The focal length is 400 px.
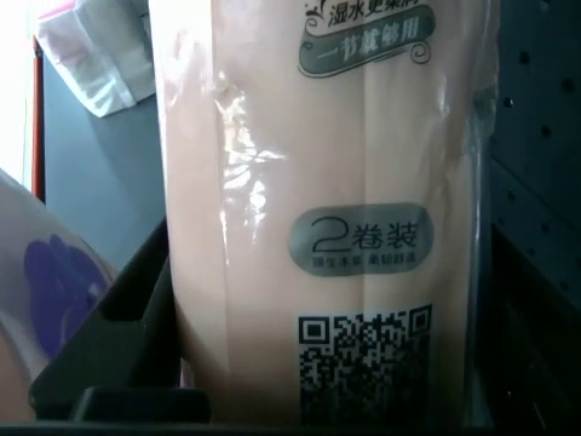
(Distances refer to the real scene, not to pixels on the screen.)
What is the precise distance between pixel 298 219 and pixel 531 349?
50 millimetres

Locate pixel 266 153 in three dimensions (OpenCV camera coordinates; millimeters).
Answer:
(-4, -11, 69)

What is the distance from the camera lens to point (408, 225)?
0.071 metres

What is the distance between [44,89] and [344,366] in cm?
50.0

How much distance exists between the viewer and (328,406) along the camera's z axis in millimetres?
77

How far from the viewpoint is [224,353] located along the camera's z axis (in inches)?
3.11

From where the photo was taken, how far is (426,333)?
0.076m

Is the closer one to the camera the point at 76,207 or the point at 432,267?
the point at 432,267

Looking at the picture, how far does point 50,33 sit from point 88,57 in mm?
33

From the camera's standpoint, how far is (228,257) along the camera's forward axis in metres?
0.075

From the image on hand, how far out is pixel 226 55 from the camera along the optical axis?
2.63 inches

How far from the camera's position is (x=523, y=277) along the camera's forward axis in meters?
0.089

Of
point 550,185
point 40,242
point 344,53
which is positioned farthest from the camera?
point 550,185

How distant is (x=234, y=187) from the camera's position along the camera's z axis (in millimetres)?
72

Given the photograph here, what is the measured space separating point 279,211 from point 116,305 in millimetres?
42

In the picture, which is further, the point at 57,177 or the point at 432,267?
the point at 57,177

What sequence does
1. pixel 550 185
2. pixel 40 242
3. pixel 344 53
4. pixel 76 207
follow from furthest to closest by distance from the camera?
1. pixel 76 207
2. pixel 550 185
3. pixel 40 242
4. pixel 344 53

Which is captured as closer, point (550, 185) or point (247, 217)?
point (247, 217)

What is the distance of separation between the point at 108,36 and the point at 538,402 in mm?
395

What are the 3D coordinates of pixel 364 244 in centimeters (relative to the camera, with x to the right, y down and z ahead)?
(1.3, 0.5, 7.1)

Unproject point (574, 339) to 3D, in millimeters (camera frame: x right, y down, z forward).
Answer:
(54, 23, 75)

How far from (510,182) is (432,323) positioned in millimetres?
180

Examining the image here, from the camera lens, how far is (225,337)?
78 mm
